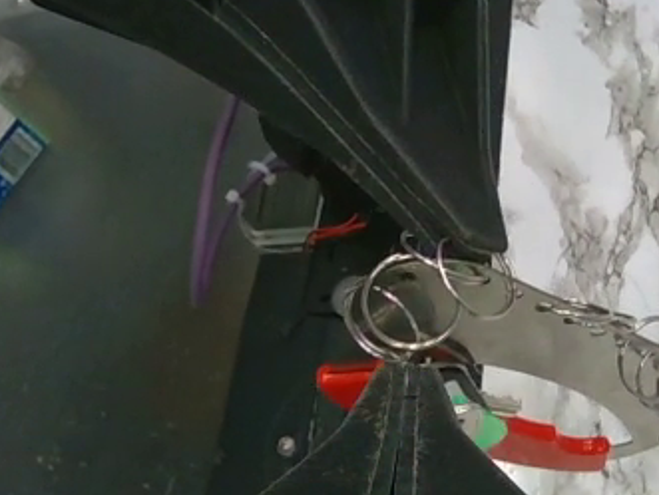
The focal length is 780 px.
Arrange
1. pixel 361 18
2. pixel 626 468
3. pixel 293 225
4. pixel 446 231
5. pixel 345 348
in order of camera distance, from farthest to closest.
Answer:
pixel 293 225, pixel 345 348, pixel 626 468, pixel 361 18, pixel 446 231

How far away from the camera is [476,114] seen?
19.8 cm

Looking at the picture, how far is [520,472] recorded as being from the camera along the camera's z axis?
406 millimetres

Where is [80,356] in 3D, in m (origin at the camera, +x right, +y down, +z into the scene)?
(-0.171, 0.077, 0.571)

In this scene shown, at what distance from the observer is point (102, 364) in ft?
1.83

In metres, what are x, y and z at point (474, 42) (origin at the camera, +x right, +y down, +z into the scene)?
(0.039, -0.054, 0.205)

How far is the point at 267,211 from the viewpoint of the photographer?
1.882 ft

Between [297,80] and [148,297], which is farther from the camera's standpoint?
[148,297]

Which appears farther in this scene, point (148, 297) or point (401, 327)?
point (148, 297)

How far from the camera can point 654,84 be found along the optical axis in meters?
0.50

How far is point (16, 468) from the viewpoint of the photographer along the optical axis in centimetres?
54.2

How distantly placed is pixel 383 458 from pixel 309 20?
0.11m

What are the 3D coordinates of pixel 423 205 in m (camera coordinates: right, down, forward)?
(0.022, -0.009, 0.178)

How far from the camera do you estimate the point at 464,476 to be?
0.291ft

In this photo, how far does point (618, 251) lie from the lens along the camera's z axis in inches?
17.70

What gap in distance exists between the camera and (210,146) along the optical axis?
2.072 ft

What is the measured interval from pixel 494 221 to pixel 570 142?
1.153ft

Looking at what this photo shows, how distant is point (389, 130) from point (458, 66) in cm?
4.2

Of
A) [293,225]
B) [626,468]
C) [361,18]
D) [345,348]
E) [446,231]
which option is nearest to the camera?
[446,231]

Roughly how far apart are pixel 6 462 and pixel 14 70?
0.37 metres

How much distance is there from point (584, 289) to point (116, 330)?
324mm
